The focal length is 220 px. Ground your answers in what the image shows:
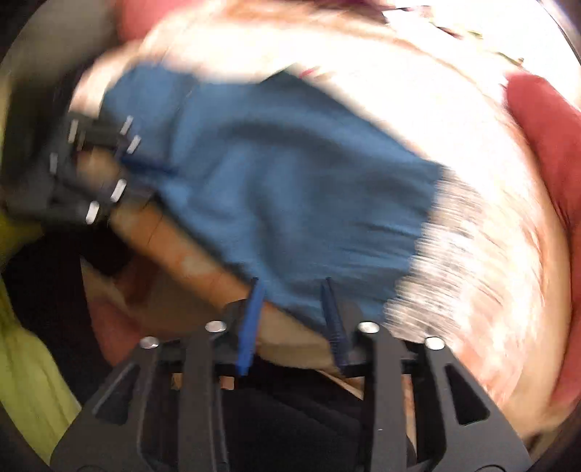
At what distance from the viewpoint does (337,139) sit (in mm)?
204

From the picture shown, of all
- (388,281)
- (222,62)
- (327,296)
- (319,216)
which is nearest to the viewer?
(327,296)

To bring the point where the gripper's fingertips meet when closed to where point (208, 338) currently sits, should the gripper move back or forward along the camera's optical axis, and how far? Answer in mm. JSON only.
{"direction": "back", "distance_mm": 61}

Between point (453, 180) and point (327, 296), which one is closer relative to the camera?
point (327, 296)

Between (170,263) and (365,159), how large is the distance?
20.1 centimetres

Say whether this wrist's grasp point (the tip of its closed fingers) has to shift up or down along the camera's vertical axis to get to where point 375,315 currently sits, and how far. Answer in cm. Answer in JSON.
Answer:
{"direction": "down", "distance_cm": 2.1}

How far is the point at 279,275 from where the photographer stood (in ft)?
0.514

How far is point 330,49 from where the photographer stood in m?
0.334

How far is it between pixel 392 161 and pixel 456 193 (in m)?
0.080

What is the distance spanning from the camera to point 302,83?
0.223m

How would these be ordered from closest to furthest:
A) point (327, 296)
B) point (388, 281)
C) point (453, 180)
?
point (327, 296)
point (388, 281)
point (453, 180)

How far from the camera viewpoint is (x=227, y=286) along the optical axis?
0.538 ft

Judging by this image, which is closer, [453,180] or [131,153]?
[131,153]

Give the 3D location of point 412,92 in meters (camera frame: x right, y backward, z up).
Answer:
(0.220, -0.298, 0.250)

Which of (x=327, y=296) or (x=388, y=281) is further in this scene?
(x=388, y=281)

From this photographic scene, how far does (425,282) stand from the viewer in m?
0.147

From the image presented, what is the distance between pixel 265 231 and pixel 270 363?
113 mm

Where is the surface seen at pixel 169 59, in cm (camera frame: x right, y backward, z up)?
(-24.2, -30.0, 35.0)

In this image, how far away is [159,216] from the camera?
0.181 meters

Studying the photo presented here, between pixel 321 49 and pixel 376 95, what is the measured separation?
0.589ft

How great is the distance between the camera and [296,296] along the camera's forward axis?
15.2 centimetres

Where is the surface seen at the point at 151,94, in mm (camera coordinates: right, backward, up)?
(-184, -213, 184)

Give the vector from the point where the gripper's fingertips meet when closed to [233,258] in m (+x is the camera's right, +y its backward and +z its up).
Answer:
(-0.042, -0.031, 0.017)

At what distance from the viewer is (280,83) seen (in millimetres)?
227

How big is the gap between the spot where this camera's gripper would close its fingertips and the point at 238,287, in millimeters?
53

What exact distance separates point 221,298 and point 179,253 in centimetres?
5.3

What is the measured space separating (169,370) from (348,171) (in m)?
0.190
